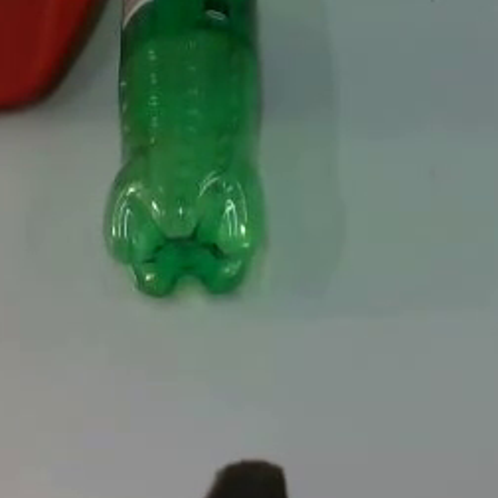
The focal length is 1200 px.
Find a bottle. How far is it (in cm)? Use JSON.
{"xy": [184, 204], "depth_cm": 45.0}
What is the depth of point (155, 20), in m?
0.503
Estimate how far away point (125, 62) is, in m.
0.507
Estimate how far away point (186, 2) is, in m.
0.505
